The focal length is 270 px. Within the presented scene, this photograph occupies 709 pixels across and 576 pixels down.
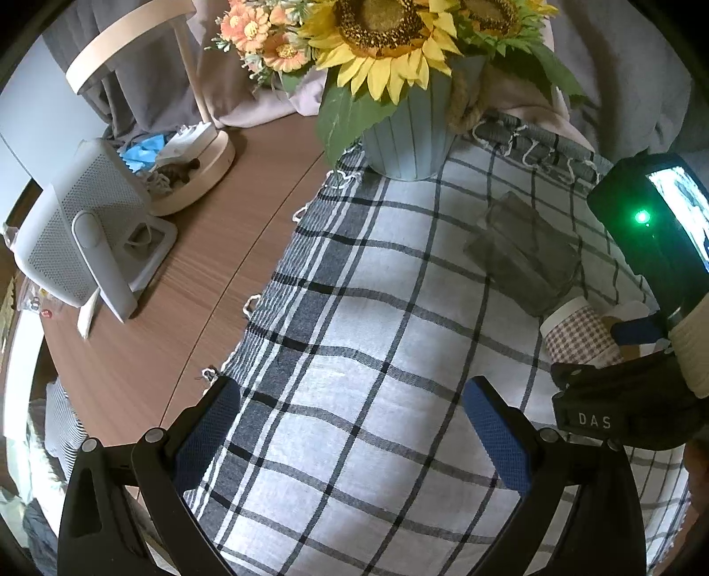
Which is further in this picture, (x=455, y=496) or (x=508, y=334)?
(x=508, y=334)

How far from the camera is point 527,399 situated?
177 mm

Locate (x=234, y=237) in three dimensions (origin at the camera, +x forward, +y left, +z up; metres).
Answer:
(0.282, 0.132, 0.071)

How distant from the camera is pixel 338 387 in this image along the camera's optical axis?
201 mm

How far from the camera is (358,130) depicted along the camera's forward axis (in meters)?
0.138

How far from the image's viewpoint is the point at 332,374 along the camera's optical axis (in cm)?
20.4

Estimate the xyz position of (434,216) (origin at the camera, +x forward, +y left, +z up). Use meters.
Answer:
(0.255, -0.083, 0.084)

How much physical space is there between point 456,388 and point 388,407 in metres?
0.054

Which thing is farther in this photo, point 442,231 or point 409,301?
point 442,231

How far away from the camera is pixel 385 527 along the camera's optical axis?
0.496ft

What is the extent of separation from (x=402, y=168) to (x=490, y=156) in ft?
0.462

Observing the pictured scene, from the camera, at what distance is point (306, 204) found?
0.280 m

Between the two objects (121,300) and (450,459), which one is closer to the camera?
(450,459)

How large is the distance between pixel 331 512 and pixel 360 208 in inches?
10.99

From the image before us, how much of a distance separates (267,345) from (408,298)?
4.85 inches

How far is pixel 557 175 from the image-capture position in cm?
26.8

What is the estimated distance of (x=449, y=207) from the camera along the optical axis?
0.259 m

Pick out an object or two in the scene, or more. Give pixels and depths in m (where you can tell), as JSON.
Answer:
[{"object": "wooden tabletop", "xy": [212, 265], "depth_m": 0.269}, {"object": "black-and-white checked cloth", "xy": [354, 354], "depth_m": 0.208}, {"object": "cup", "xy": [576, 336], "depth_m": 0.147}, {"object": "stand", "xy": [84, 234]}]
